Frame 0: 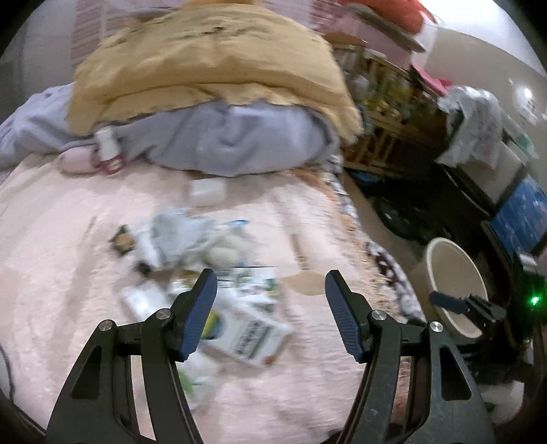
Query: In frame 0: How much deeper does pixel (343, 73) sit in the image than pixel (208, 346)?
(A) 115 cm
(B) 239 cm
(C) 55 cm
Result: (C) 55 cm
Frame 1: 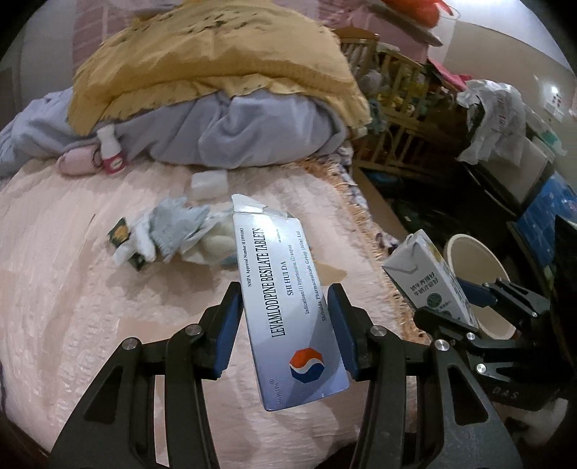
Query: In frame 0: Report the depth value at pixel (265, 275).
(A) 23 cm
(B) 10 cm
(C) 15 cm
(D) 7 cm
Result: (A) 23 cm
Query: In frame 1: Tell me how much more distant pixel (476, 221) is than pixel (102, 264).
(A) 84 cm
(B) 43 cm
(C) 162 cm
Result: (A) 84 cm
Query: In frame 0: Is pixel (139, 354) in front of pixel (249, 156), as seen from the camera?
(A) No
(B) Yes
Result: (B) Yes
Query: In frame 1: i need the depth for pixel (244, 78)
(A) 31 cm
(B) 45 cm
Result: (A) 31 cm
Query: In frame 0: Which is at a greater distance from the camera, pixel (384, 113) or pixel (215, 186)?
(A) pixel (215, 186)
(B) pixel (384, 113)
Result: (B) pixel (384, 113)
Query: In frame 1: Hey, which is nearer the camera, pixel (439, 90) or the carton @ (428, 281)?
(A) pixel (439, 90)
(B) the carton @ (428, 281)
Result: (B) the carton @ (428, 281)
